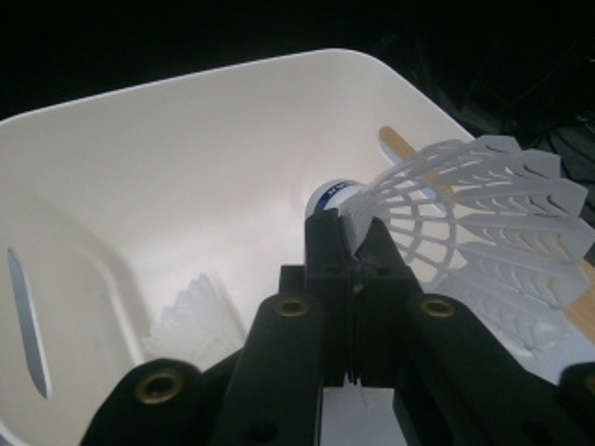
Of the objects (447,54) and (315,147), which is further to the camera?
(447,54)

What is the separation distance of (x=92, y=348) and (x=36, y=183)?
108 mm

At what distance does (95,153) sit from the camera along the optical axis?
0.25 m

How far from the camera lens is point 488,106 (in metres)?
1.40

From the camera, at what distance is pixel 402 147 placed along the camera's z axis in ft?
0.97

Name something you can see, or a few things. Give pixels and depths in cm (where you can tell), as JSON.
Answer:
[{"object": "white shuttlecock", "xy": [465, 214]}, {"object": "open white bin", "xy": [121, 168], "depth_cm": 26.8}]

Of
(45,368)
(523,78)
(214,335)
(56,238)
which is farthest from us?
(523,78)

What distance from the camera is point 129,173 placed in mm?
274

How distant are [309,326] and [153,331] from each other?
0.26 metres

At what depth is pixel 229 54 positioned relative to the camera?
124.8 cm

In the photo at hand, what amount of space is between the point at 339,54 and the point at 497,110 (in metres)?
1.31

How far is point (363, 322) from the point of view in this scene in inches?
3.11

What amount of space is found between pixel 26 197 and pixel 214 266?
5.65 inches

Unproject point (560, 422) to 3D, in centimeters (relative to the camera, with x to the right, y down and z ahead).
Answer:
(3.2, 2.4, 4.8)

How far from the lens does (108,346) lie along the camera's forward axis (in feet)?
0.92

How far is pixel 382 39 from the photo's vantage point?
140.5cm

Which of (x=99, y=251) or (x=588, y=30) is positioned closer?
(x=99, y=251)

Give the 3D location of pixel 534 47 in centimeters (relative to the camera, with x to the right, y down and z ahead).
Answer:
(69.9, -51.9, 117.8)
